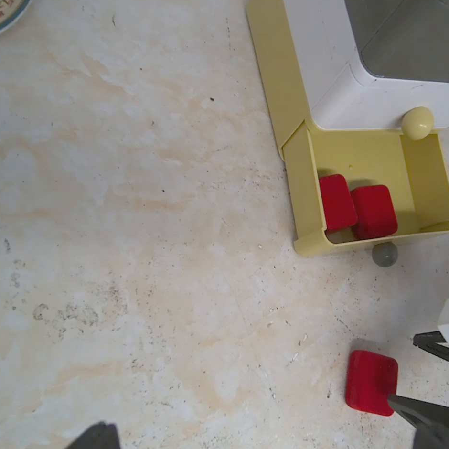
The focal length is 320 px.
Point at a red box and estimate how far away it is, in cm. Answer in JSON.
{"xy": [371, 368], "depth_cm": 34.2}
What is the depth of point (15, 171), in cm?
26.5
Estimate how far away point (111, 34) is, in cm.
31.9
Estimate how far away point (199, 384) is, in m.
0.29
